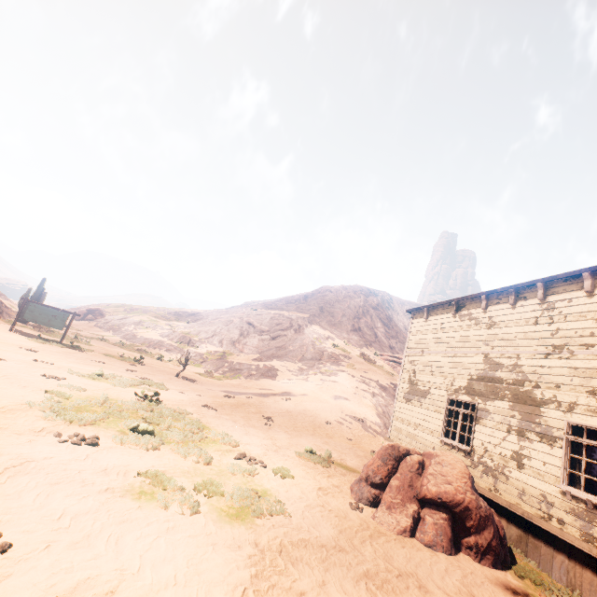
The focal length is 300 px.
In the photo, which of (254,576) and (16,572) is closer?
(16,572)

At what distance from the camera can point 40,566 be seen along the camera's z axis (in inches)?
124

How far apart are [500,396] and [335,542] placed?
6631 mm

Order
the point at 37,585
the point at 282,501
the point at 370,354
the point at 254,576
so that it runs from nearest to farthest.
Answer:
1. the point at 37,585
2. the point at 254,576
3. the point at 282,501
4. the point at 370,354

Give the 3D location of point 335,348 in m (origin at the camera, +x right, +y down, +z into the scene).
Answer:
(4.53, 6.14, 36.72)

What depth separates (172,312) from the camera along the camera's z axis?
59062 millimetres

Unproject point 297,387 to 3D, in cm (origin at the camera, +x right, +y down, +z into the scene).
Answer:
(-11, 722, 2420)

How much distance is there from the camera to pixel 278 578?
399 centimetres

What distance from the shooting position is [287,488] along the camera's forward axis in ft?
23.7

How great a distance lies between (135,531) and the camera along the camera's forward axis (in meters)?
4.14

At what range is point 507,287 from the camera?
9680 millimetres

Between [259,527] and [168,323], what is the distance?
47.8m

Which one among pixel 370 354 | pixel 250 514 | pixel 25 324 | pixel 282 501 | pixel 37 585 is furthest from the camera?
pixel 370 354

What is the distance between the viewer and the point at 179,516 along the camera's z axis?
4785mm

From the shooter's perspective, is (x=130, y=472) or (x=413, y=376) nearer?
(x=130, y=472)

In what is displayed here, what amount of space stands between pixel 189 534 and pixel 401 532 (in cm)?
467

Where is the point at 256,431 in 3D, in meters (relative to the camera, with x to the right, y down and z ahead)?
(-1.68, 5.39, 12.10)

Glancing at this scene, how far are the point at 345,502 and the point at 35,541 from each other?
618 centimetres

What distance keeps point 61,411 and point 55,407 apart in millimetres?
467

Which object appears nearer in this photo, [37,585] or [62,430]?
[37,585]

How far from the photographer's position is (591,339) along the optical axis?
7.18m

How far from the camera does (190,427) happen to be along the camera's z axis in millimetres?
9539

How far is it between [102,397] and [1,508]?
231 inches
